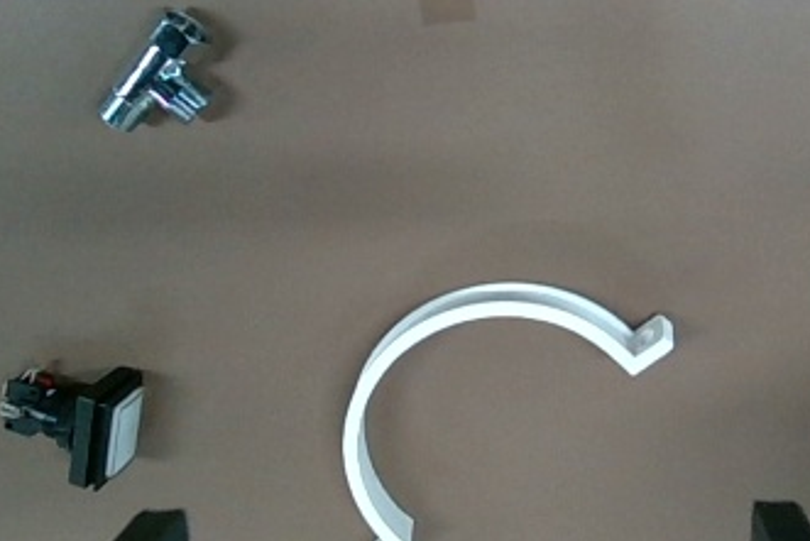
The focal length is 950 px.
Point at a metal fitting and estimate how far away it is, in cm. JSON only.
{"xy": [157, 74], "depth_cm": 41.5}
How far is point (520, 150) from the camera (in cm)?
44.5
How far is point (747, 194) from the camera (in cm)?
45.5
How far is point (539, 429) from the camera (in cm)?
48.7
